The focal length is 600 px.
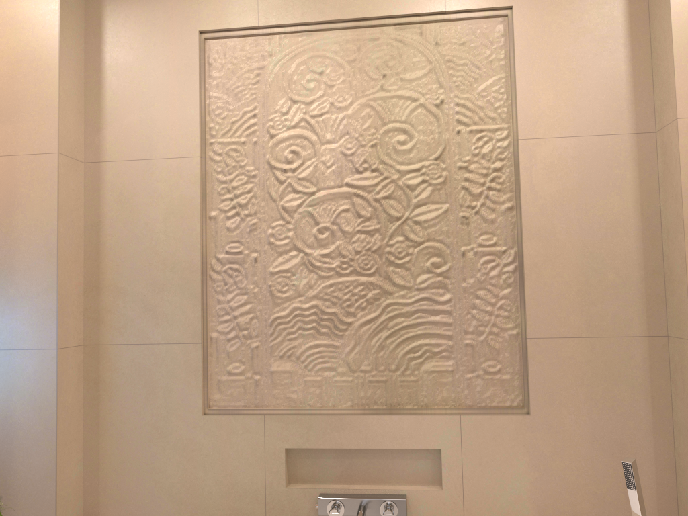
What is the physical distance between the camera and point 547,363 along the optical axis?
6.16 ft

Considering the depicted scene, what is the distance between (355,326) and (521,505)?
29.9 inches

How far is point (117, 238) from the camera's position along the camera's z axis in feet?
6.80

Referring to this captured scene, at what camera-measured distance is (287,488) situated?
195cm

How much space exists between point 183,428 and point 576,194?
1.50 m

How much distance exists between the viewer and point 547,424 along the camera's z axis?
1.87 metres

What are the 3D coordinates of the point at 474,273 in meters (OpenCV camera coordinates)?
(0.43, 0.05, 1.95)

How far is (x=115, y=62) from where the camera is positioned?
6.93ft

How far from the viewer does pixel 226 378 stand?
2.02m

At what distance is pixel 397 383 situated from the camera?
1.96 metres

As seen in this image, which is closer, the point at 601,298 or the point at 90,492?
the point at 601,298

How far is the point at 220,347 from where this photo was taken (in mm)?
2033

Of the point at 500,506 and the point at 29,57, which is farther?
the point at 29,57

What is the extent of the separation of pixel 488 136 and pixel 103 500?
1781mm

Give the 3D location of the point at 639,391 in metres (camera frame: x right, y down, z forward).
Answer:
(0.91, 0.41, 1.84)

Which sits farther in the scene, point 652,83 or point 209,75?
point 209,75

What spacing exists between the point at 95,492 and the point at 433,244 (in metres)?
1.42

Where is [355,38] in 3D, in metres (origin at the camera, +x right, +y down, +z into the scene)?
(0.04, -0.75, 2.04)

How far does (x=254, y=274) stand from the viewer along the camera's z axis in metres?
2.04

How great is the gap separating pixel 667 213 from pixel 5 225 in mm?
2108

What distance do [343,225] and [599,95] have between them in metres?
0.92
